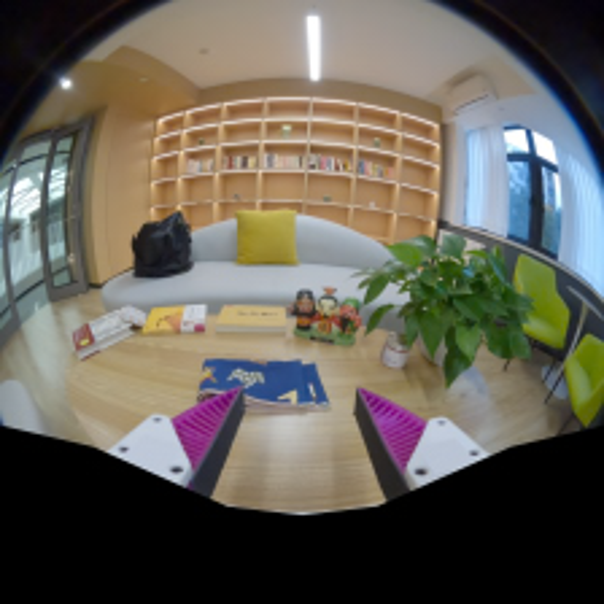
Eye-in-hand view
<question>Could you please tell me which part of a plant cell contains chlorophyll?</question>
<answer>The chloroplasts.</answer>
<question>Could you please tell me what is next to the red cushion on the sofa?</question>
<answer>The cushion is actually yellow; a black bag.</answer>
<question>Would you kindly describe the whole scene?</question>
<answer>A two-fingered gripper reaches over a wooden table holding books, colourful figurines and a leafy plant. Behind it are a curved pale sofa and a large lit bookcase. There are glass doors on the left, and green chairs near a window on the right.</answer>
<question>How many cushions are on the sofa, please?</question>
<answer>There is one cushion on the sofa.</answer>
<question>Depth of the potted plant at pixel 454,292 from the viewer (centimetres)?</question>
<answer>39.8 centimeters</answer>
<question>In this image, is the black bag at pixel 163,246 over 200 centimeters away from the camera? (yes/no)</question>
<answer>no</answer>
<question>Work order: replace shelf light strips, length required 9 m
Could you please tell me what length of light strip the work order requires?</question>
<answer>The work order requires 9 m of light strip.</answer>
